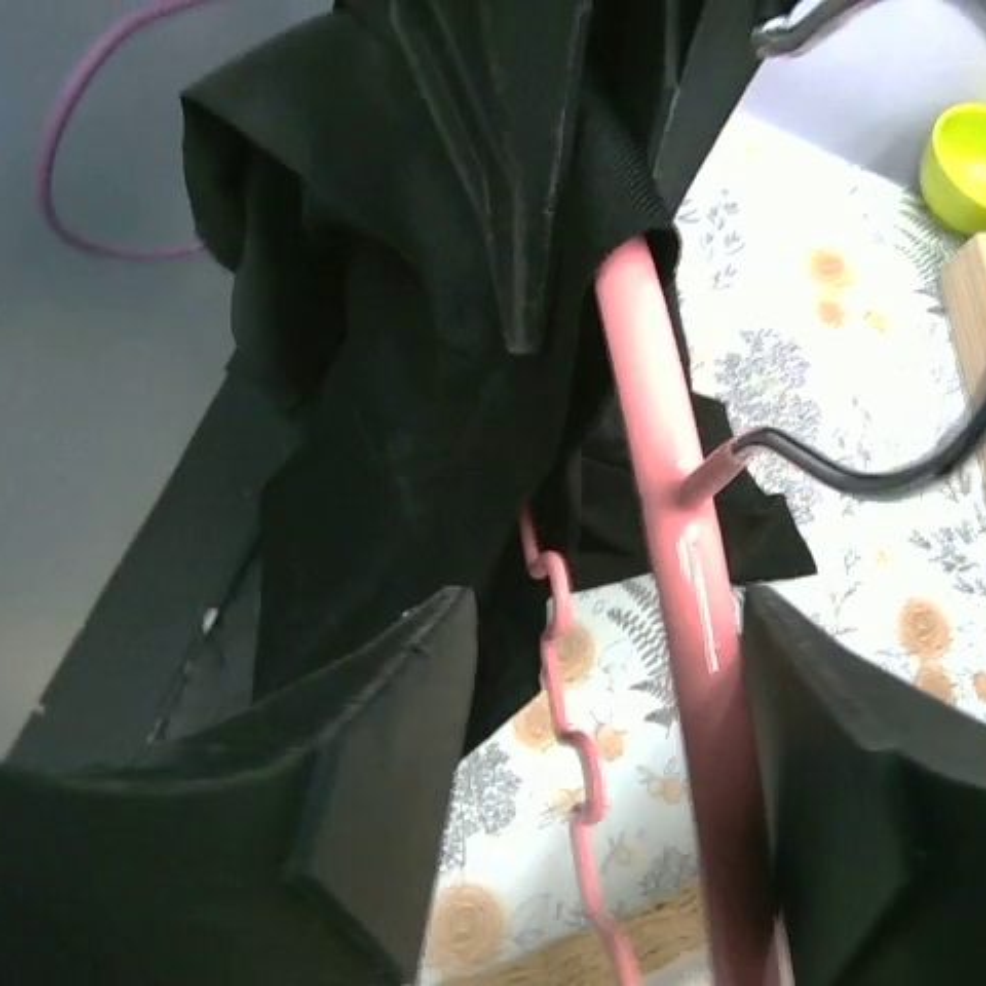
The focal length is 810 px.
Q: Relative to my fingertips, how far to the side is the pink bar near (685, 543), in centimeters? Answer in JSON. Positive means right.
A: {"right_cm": 1.2}
